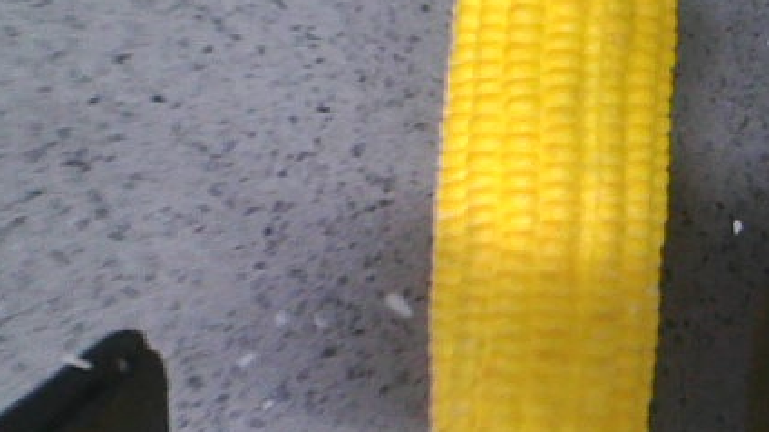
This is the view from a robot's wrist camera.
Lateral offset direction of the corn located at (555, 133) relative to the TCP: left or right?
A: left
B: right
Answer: B: right
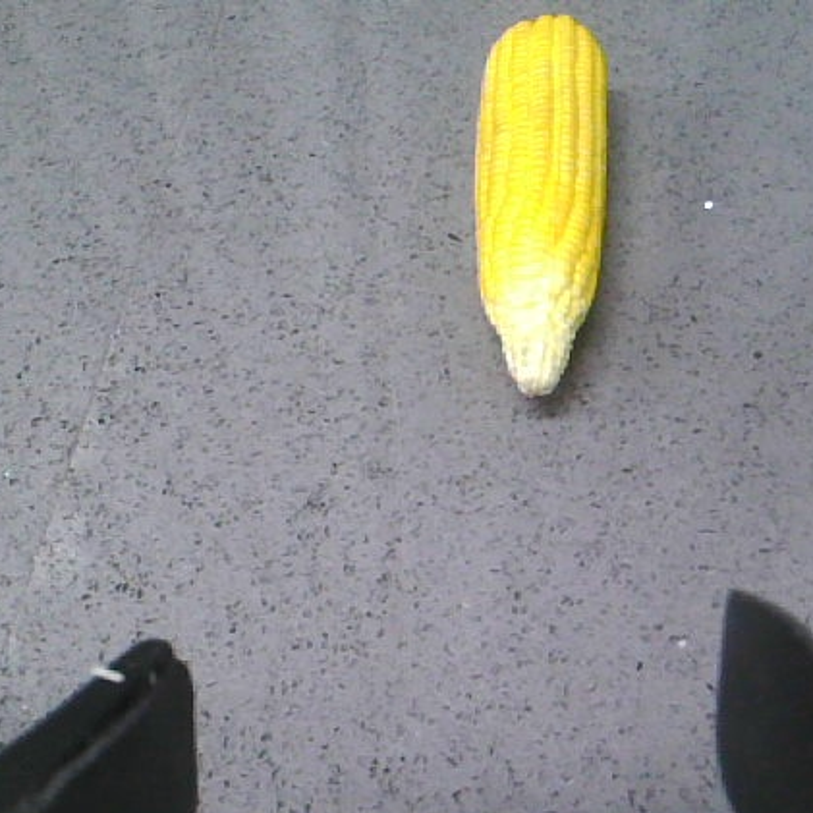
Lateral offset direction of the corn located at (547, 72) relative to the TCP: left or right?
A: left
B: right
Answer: B: right
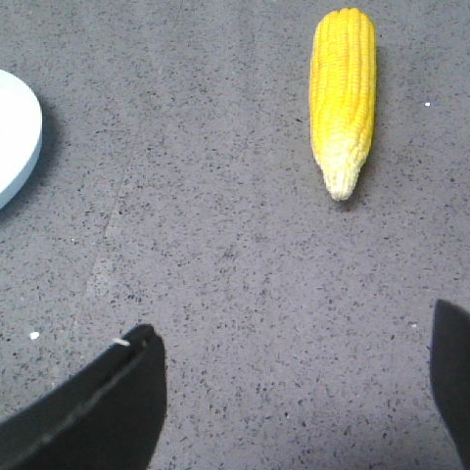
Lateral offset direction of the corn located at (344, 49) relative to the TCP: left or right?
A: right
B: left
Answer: A: right
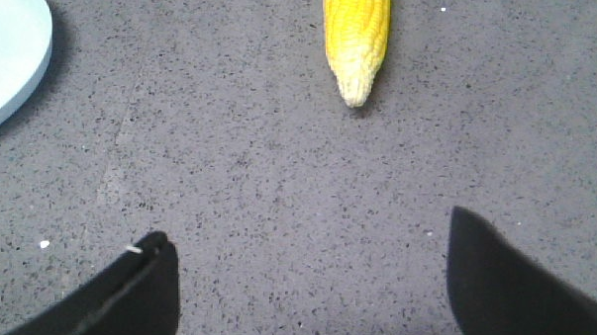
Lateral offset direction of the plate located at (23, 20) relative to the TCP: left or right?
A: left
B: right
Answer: A: left
